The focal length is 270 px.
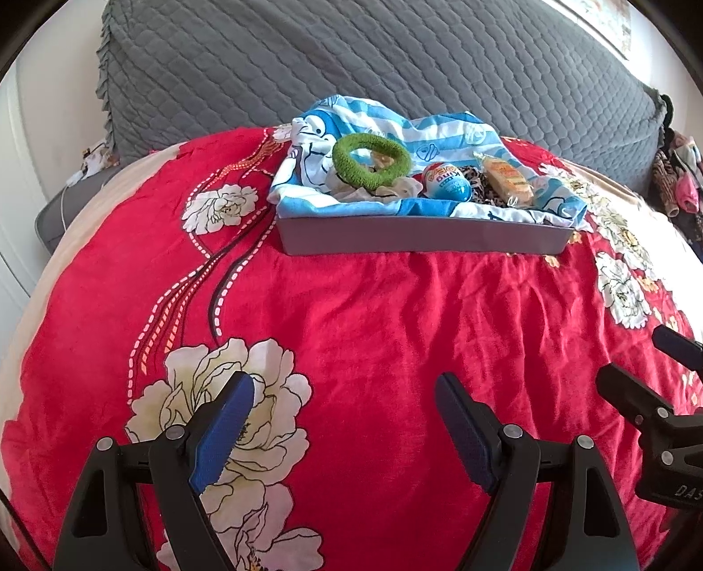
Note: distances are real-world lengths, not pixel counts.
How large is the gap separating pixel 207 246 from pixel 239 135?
32.0 cm

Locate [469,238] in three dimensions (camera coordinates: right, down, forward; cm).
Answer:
(10.7, -4.4, 23.2)

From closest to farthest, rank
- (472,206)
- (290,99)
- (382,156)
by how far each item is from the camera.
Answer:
(472,206) → (382,156) → (290,99)

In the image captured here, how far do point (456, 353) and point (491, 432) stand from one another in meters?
0.104

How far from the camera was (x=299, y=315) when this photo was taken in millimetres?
195

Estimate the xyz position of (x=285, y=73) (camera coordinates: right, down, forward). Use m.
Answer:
(-0.143, -0.475, 0.466)

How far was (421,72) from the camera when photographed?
48.9 cm

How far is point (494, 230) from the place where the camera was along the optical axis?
0.224m

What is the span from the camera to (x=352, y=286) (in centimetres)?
21.6

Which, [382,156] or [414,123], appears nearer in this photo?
[382,156]

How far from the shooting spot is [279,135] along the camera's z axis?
0.439 metres

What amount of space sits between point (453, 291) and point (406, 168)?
5.34 inches

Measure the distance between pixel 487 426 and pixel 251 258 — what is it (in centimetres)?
21.6

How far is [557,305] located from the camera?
0.192m

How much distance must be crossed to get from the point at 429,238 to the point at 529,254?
0.120 metres

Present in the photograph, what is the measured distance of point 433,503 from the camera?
107mm

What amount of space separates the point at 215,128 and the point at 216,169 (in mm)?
308

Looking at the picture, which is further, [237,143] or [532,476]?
[237,143]

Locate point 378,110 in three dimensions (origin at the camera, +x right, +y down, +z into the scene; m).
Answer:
(0.040, -0.254, 0.340)

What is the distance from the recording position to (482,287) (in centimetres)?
21.4

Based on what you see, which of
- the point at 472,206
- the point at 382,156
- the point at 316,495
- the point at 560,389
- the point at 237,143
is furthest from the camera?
the point at 237,143

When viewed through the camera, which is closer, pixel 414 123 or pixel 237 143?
pixel 414 123

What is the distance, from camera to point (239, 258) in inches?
8.92
